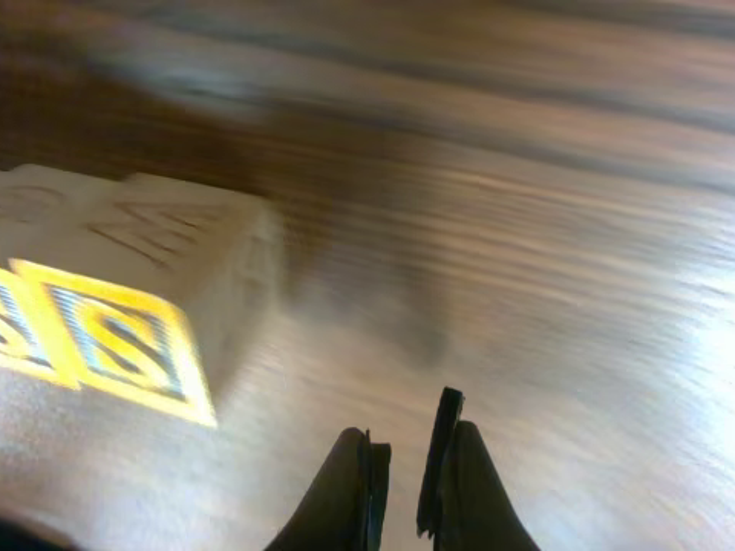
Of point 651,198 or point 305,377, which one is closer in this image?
point 651,198

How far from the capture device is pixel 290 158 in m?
0.09

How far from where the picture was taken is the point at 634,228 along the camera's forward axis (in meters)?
0.08

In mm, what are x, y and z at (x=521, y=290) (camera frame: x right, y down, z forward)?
(28, 3, 89)

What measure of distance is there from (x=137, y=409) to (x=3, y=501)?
8.29 inches

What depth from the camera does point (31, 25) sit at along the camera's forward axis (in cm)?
8.8

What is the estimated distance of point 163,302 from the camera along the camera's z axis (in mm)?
75

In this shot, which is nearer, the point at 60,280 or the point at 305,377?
the point at 60,280

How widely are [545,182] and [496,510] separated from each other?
0.155ft

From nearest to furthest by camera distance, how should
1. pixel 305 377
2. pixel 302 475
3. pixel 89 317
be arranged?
pixel 89 317
pixel 305 377
pixel 302 475

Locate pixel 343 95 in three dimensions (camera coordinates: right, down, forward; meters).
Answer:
(-0.004, -0.028, 0.078)

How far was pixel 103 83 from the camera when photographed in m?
0.09

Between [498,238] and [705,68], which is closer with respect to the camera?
[705,68]

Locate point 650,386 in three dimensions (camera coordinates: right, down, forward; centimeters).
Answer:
(5.4, 2.1, 9.3)

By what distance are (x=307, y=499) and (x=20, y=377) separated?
169 millimetres

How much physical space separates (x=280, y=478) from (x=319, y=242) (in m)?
0.10

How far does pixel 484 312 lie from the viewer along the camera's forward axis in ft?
0.31

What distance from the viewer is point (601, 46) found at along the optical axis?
0.206 ft

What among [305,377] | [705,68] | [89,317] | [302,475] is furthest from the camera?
[302,475]

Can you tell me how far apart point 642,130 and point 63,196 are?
4.00 inches

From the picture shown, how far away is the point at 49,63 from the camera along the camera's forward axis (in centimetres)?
9.2

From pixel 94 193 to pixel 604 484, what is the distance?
12.8cm

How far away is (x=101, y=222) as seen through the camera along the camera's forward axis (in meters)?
0.09
